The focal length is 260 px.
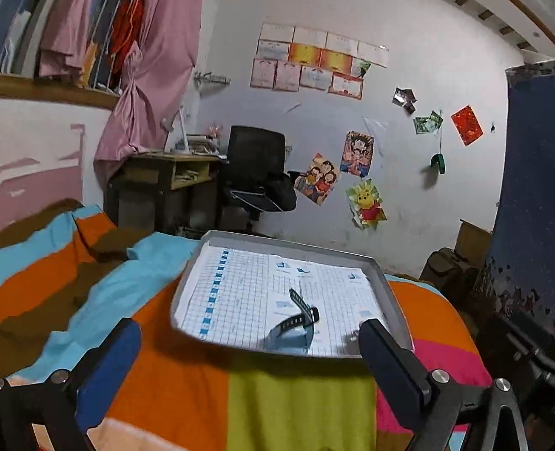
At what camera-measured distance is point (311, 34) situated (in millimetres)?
1864

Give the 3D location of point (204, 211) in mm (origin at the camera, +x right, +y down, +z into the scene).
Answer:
(-649, -132, 2273)

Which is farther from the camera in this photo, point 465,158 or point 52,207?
point 465,158

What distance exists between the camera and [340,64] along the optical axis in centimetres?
192.0

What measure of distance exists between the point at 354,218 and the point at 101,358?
2275 millimetres

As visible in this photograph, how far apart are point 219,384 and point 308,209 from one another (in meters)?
2.011

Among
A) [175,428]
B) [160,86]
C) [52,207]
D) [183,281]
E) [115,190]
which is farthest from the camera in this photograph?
[160,86]

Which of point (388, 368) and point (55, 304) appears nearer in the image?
point (388, 368)

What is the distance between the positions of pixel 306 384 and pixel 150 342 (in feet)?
0.717

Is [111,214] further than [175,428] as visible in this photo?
Yes

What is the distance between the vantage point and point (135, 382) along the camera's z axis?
9.63 inches

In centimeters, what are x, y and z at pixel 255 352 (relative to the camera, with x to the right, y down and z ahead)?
(-2.4, 15.2, 28.6)

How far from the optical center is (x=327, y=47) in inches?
74.22

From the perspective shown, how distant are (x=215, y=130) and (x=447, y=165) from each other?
2120 millimetres

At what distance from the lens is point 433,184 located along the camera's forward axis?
208.3cm

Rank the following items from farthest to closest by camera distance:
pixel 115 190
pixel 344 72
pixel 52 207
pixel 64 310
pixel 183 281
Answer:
pixel 344 72 > pixel 115 190 > pixel 52 207 > pixel 64 310 > pixel 183 281

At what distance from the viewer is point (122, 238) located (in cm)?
69.6

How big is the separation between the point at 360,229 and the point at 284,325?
6.758 feet

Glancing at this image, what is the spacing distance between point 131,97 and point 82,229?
793mm

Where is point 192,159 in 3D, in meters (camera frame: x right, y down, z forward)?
(-0.413, -0.331, 1.212)

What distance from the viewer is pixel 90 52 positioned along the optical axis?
0.693 m

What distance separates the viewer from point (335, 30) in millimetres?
1837

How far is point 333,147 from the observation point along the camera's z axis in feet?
6.882
